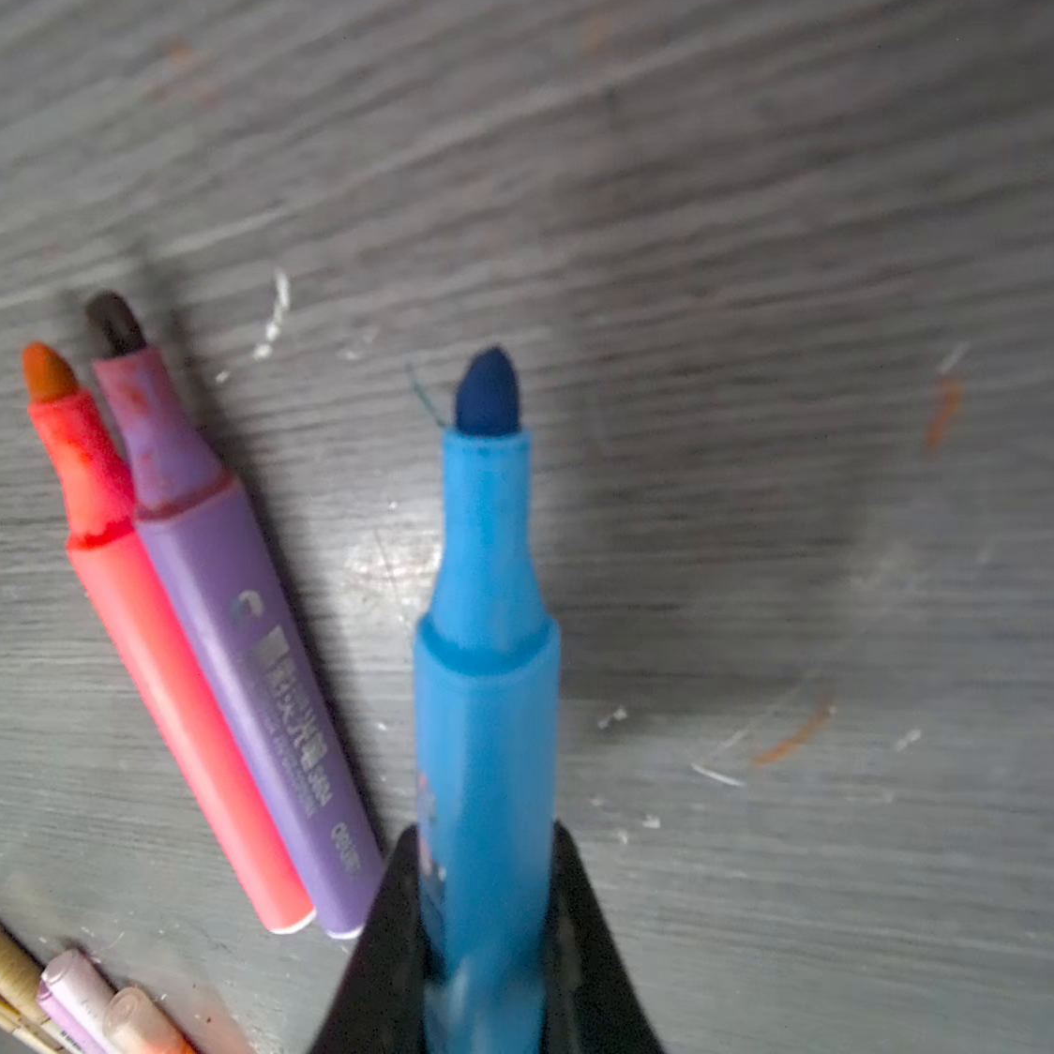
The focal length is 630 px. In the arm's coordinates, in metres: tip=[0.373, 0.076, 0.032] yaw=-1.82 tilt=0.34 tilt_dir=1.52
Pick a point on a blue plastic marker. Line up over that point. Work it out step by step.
Blue plastic marker: pixel (500, 887)
Going straight down, the gripper lands at: (511, 755)
Gap right in the picture ≈ 0.008 m
Gap up in the picture ≈ 0.024 m (measured in the arm's xy plane; from this camera angle, the point appears below the landing spot)
Picture right, in the arm's axes = (cos(yaw), sin(yaw)) = (cos(-1.82), sin(-1.82)) = (-0.247, -0.969)
Picture up, in the arm's axes = (-sin(yaw), cos(yaw)) = (0.969, -0.247)
Move = gap right × picture right + gap up × picture up = 0.008 × (-0.247, -0.969) + 0.024 × (0.969, -0.247) = (0.021, -0.014) m
Target = tip + move = (0.373, 0.076) + (0.021, -0.014) = (0.394, 0.062) m
Length of the move = √(0.021² + (-0.014)²) = 0.025 m
Lined up before moving (within 0.02 m)? 0.025 ≥ 0.02, so no
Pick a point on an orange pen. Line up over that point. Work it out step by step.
Orange pen: pixel (106, 551)
Going straight down, the gripper lands at: (511, 755)
Gap right in the picture ≈ -0.057 m
Gap up in the picture ≈ 0.038 m
Picture right, in the arm's axes = (cos(yaw), sin(yaw)) = (cos(-1.82), sin(-1.82)) = (-0.247, -0.969)
Picture up, in the arm's axes = (-sin(yaw), cos(yaw)) = (0.969, -0.247)
Move = gap right × picture right + gap up × picture up = -0.057 × (-0.247, -0.969) + 0.038 × (0.969, -0.247) = (0.051, 0.046) m
Target = tip + move = (0.373, 0.076) + (0.051, 0.046) = (0.424, 0.122) m
Length of the move = √(0.051² + 0.046²) = 0.069 m
Lined up before moving (within 0.02 m)? 0.069 ≥ 0.02, so no
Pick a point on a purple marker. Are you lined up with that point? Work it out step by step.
Purple marker: pixel (194, 517)
Going straight down, the gripper lands at: (511, 755)
Gap right in the picture ≈ -0.042 m
Gap up in the picture ≈ 0.046 m
Picture right, in the arm's axes = (cos(yaw), sin(yaw)) = (cos(-1.82), sin(-1.82)) = (-0.247, -0.969)
Picture up, in the arm's axes = (-sin(yaw), cos(yaw)) = (0.969, -0.247)
Move = gap right × picture right + gap up × picture up = -0.042 × (-0.247, -0.969) + 0.046 × (0.969, -0.247) = (0.055, 0.029) m
Target = tip + move = (0.373, 0.076) + (0.055, 0.029) = (0.428, 0.105) m
Length of the move = √(0.055² + 0.029²) = 0.062 m
Lined up (within 0.02 m)? 0.062 ≥ 0.02, so no
